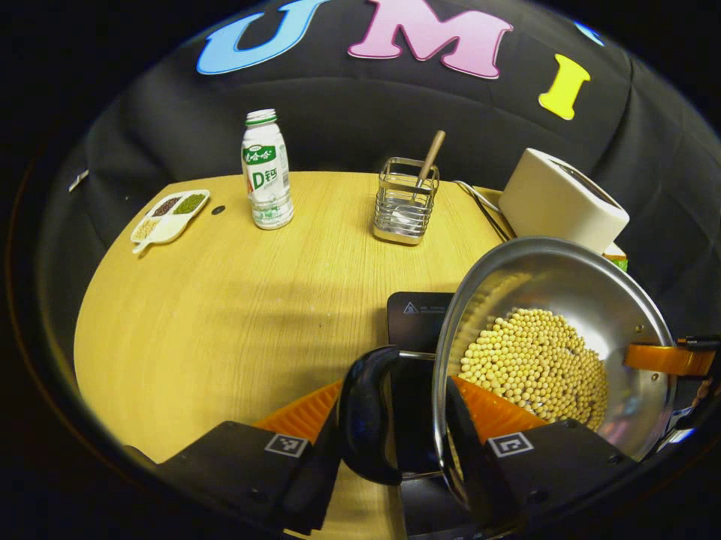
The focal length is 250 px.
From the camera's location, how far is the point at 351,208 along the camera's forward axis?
38.9 centimetres

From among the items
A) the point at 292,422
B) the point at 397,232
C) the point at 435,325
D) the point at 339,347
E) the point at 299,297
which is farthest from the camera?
the point at 397,232

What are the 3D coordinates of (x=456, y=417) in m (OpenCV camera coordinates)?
(0.039, 0.075, 0.081)

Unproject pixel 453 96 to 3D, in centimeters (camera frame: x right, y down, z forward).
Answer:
(19.2, -46.6, 38.7)

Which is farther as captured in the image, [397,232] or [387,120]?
[387,120]

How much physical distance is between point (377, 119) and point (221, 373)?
23.64 inches

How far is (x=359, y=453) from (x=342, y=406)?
0.097 feet

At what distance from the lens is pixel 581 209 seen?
19.2cm

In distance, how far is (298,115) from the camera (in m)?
0.432

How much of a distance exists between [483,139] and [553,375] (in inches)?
23.97

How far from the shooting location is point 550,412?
115 millimetres

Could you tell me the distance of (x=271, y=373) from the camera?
197mm

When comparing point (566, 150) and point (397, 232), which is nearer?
point (397, 232)

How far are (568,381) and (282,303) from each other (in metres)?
0.305

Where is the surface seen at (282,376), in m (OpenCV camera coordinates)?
(-0.077, 0.111, 0.197)

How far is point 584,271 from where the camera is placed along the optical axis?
15.5 cm

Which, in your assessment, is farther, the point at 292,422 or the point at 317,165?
the point at 317,165

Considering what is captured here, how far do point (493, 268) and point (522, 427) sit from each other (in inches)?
4.78

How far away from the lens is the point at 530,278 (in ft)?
0.572

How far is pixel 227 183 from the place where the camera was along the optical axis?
1.510 ft

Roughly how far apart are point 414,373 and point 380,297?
0.399 feet

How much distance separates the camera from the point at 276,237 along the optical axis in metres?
0.334

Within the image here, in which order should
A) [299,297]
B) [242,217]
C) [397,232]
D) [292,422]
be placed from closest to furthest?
[292,422], [299,297], [397,232], [242,217]
